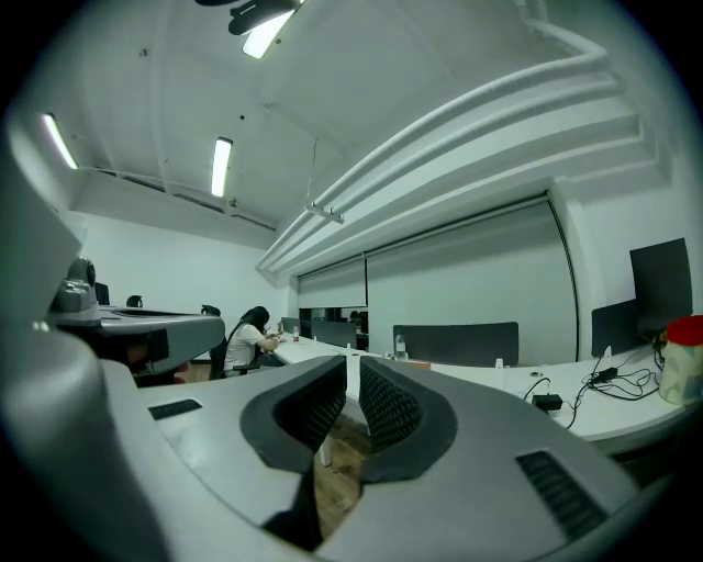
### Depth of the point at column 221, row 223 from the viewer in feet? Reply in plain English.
10.4 ft or so.

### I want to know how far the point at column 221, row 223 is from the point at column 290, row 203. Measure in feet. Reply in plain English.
About 5.9 ft, straight-line.

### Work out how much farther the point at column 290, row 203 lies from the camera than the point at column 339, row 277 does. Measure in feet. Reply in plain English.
It's 2.8 ft farther away.

